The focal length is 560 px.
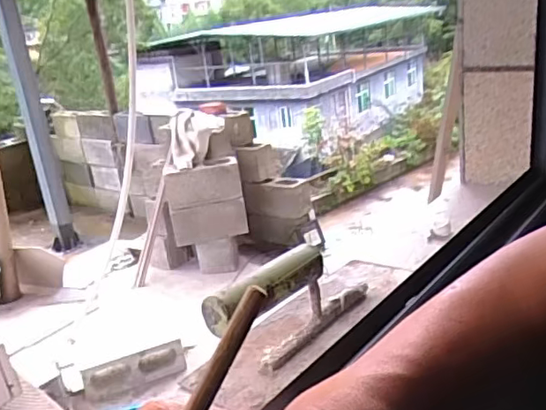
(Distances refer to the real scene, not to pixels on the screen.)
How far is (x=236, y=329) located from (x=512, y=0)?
0.69m

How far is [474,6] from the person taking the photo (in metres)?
0.74

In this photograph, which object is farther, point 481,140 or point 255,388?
point 481,140

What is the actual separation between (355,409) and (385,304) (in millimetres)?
251

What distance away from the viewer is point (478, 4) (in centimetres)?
74.0

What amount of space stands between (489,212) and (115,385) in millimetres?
2069

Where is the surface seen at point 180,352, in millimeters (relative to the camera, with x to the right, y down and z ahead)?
(-403, 641, 2441)

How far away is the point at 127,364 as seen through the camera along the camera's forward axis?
239.1cm

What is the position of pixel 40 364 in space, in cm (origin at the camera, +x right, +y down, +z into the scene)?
(-105.7, 72.4, 256.6)

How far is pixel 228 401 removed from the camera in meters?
0.42

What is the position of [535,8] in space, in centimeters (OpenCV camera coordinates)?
(33.7, -25.2, 70.3)

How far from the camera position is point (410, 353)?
0.25 metres

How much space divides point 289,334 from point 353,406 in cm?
26.9

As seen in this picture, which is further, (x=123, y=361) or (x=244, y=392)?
(x=123, y=361)

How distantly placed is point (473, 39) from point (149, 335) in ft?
7.24

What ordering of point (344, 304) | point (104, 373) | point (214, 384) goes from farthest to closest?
1. point (104, 373)
2. point (344, 304)
3. point (214, 384)

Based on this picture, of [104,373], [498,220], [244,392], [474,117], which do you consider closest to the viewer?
[244,392]

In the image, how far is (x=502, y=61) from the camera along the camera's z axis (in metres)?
0.74

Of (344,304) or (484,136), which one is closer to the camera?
(344,304)

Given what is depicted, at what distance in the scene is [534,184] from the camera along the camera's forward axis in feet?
2.35

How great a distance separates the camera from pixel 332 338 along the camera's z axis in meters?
0.48

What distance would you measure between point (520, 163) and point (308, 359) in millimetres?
487

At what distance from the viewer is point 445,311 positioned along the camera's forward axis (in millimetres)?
274
